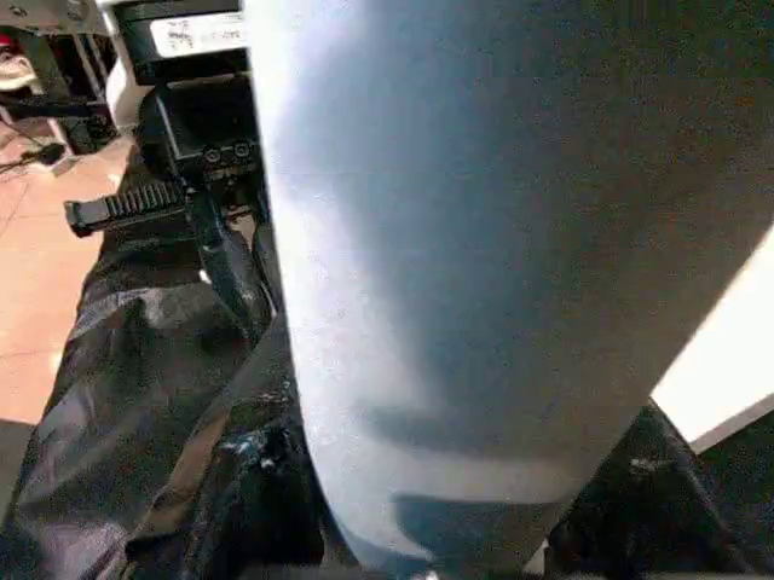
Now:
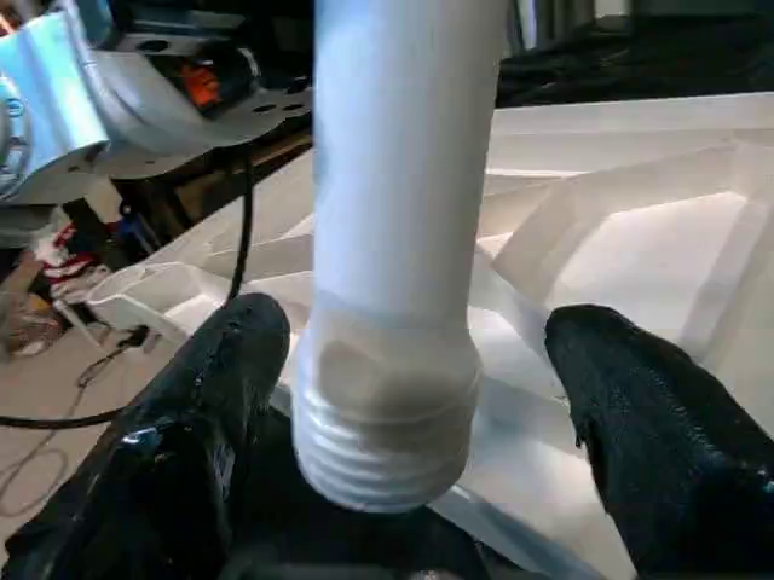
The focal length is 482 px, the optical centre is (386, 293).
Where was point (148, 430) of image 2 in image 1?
on the gripper
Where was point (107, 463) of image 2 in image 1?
on the gripper
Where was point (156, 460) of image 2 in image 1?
on the gripper
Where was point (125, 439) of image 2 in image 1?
on the gripper
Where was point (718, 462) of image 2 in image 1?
on the gripper
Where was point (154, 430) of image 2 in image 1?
on the gripper
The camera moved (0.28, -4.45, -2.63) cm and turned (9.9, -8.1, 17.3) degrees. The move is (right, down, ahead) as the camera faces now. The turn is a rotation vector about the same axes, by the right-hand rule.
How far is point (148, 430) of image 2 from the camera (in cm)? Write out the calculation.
Match in image 1: it moves with the camera, so can't triangulate
Estimated depth ≈ 6.2 cm
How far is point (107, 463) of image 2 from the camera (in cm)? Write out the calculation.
Match in image 1: it moves with the camera, so can't triangulate
Estimated depth ≈ 5.8 cm
